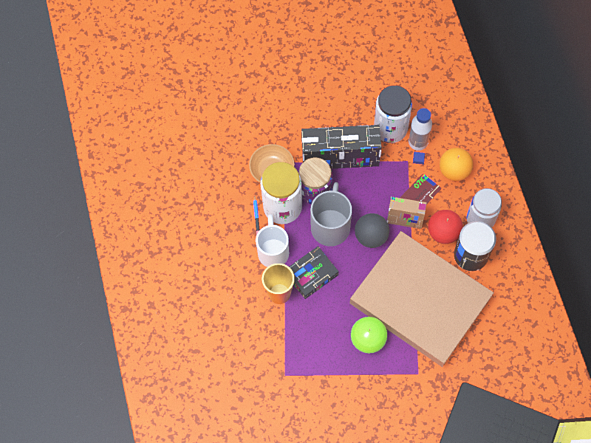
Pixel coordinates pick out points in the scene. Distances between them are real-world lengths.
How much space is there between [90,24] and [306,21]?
20.05 inches

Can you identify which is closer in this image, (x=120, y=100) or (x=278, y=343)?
(x=278, y=343)

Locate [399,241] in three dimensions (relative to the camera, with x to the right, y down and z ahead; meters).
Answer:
(0.219, 0.041, 2.258)

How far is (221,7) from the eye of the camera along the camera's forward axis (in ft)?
8.279

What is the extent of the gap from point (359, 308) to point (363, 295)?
3.1 cm

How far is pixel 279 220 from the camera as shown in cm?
229.0

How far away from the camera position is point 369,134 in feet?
7.497

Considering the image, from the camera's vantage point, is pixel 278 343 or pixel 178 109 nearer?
pixel 278 343

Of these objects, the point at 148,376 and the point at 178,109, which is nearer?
the point at 148,376

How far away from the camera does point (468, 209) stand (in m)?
2.285

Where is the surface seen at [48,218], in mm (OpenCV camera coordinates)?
(-706, -7, 3049)

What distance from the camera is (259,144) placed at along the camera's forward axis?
94.06 inches

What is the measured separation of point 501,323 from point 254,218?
0.571 meters

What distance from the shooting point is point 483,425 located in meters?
2.137

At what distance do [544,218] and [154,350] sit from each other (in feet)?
3.651

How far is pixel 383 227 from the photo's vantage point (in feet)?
7.343

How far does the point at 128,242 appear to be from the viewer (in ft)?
7.571
